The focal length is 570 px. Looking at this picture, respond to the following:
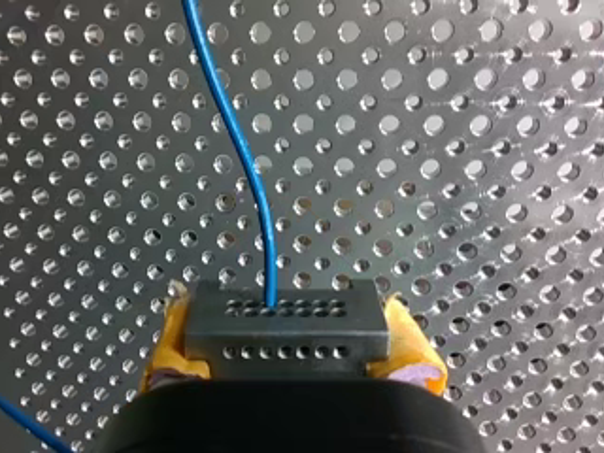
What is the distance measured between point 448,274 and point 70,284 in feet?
0.672

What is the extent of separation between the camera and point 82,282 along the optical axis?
311 millimetres

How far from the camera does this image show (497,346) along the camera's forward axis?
295mm

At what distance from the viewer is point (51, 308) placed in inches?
12.53

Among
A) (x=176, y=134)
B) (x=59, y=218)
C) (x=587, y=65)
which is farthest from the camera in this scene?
(x=59, y=218)

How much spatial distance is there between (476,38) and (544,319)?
140 mm

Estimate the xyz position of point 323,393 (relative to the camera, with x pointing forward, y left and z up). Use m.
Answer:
(0.083, -0.003, -0.024)

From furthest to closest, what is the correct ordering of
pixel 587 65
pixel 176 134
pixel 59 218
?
pixel 59 218
pixel 176 134
pixel 587 65

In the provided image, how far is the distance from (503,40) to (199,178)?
0.152m

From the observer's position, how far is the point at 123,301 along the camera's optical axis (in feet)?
1.030

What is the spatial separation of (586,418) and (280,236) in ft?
0.611

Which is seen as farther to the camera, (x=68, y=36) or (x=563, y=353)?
(x=563, y=353)

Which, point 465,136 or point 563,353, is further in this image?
point 563,353

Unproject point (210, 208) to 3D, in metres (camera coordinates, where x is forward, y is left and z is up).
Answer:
(0.289, 0.047, 0.009)

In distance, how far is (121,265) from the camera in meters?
0.305

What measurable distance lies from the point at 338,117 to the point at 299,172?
32mm

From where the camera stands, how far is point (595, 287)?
11.04 inches

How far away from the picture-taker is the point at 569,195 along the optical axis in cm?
26.8

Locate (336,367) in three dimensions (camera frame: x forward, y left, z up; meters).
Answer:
(0.114, -0.007, -0.028)

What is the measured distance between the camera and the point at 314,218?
284mm

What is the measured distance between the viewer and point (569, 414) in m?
0.302

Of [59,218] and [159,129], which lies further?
[59,218]

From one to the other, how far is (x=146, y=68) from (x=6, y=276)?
0.146 m
